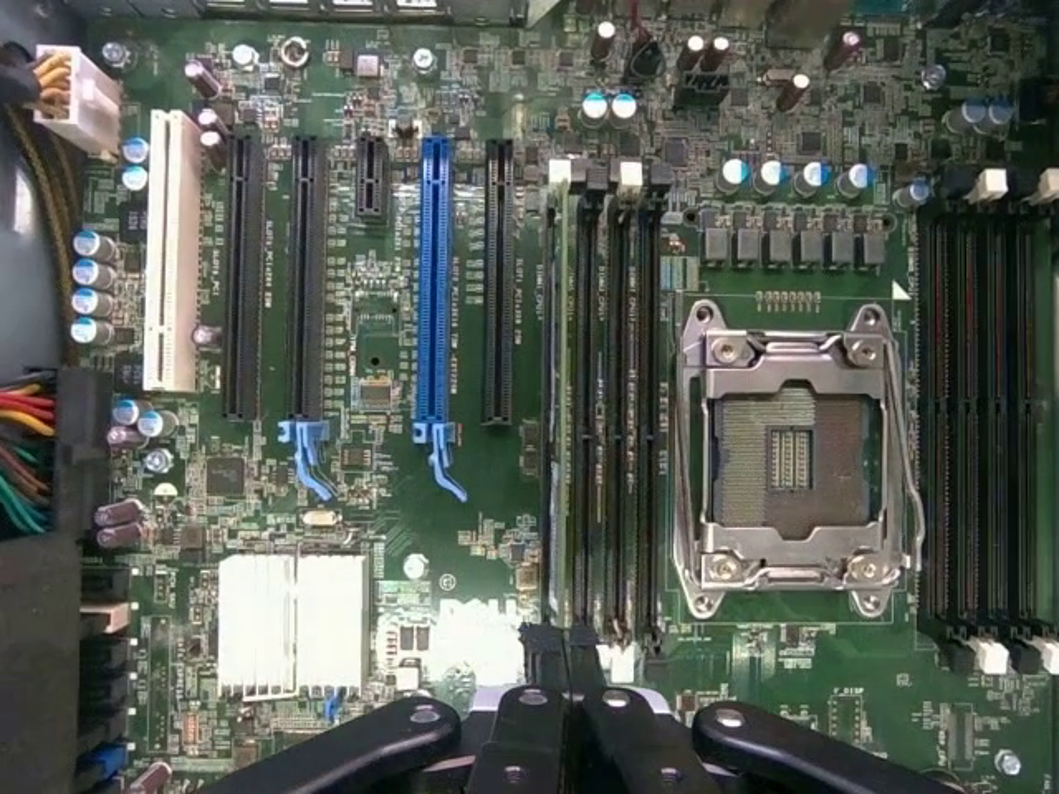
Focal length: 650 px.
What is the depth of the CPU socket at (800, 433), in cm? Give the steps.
Physical size ≈ 8.2 cm
Endpoints: (798, 589), (802, 333)
Size in the image = √((802 - 798)² + (589 - 333)²) = 256 px
Distance = focal length · physical size / size in the image = 650 · 8.2 / 256 = 20.8 cm
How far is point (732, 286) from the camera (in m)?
0.214
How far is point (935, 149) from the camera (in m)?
0.217
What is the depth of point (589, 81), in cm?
21.4
